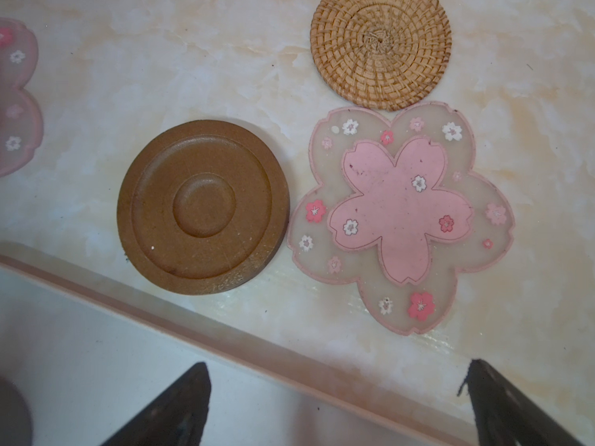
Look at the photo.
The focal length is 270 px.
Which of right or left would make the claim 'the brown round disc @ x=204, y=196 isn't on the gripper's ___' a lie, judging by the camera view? Left
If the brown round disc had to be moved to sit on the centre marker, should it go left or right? Right
